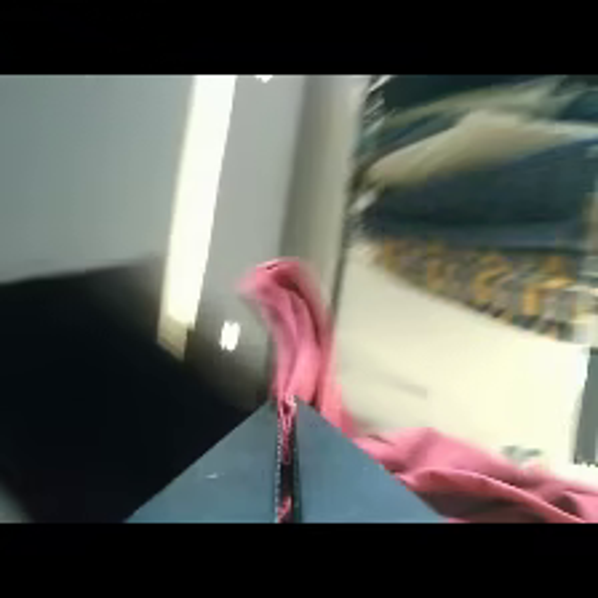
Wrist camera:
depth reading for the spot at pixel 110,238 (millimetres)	255
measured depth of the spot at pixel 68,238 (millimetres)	239
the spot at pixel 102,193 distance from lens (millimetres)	252
